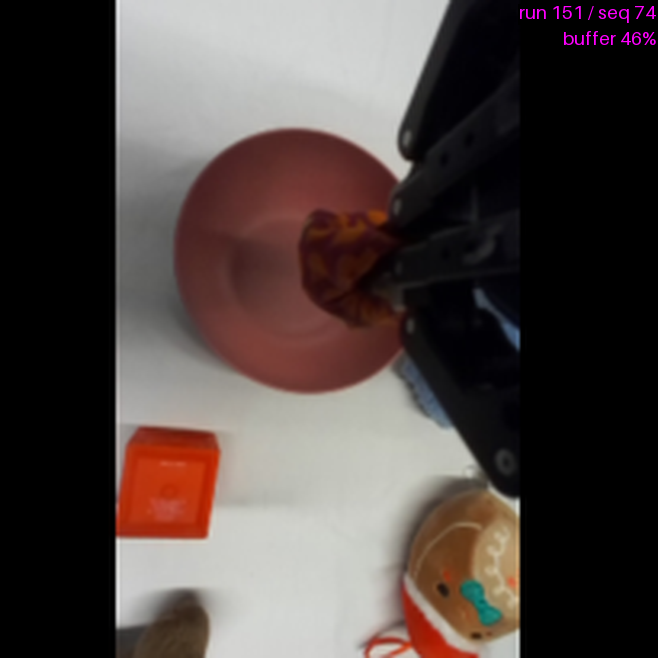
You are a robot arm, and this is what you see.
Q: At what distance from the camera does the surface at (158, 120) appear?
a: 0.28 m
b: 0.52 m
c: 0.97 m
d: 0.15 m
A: a: 0.28 m
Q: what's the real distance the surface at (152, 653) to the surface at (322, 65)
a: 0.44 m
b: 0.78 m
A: a: 0.44 m
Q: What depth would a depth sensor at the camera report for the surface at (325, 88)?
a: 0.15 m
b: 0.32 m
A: b: 0.32 m
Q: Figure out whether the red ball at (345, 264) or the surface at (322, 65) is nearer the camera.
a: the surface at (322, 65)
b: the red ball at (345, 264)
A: b: the red ball at (345, 264)
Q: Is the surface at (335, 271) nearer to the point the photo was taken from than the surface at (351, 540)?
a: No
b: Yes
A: b: Yes
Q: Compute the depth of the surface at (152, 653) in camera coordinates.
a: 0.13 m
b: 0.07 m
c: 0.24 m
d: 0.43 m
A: c: 0.24 m
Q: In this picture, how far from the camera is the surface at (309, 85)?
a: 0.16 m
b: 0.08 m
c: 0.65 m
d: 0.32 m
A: d: 0.32 m
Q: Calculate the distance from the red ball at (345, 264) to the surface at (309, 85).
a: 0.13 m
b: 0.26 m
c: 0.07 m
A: b: 0.26 m
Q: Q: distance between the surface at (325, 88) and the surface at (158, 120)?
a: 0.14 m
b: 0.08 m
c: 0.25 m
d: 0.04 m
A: a: 0.14 m
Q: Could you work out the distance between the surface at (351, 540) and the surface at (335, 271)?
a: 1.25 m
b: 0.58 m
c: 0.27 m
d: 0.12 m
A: c: 0.27 m
